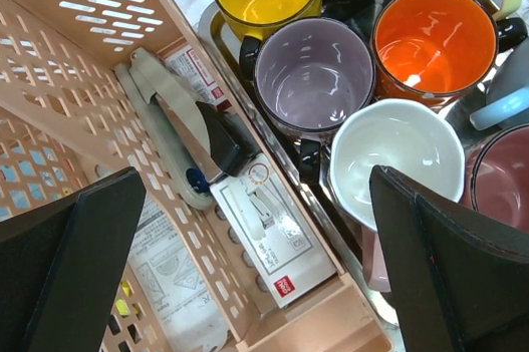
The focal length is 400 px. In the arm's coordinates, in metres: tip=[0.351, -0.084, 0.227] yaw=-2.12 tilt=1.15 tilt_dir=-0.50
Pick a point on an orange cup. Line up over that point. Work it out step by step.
Orange cup: at (439, 41)
Spot straight below the gripper: (286, 207)
Offset right in the picture: about 0.134 m
Offset up in the picture: about 0.141 m
Picture right, in the arm's axes = (cos(yaw), sin(yaw)) = (cos(-2.12), sin(-2.12)) = (-0.522, -0.853)
Picture up, in the arm's axes = (-sin(yaw), cos(yaw)) = (0.853, -0.522)
Move = offset right * picture right + offset up * picture up = 0.134 * (-0.522, -0.853) + 0.141 * (0.853, -0.522) = (0.050, -0.188) m
Target = tip + move = (0.351, -0.084) + (0.050, -0.188) = (0.401, -0.272) m
Distance to move = sqrt(0.050^2 + (-0.188)^2) = 0.195 m
Lined up before the move (within 0.02 m)? 0.195 >= 0.02, so no
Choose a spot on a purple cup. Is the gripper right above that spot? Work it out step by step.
Purple cup: at (314, 75)
Spot straight below the gripper: (286, 207)
Offset right in the picture: about 0.026 m
Offset up in the picture: about 0.121 m
Picture right, in the arm's axes = (cos(yaw), sin(yaw)) = (cos(-2.12), sin(-2.12)) = (-0.522, -0.853)
Picture up, in the arm's axes = (-sin(yaw), cos(yaw)) = (0.853, -0.522)
Move = offset right * picture right + offset up * picture up = 0.026 * (-0.522, -0.853) + 0.121 * (0.853, -0.522) = (0.090, -0.085) m
Target = tip + move = (0.351, -0.084) + (0.090, -0.085) = (0.441, -0.169) m
Distance to move = sqrt(0.090^2 + (-0.085)^2) = 0.124 m
Lined up (within 0.02 m)? 0.124 >= 0.02, so no
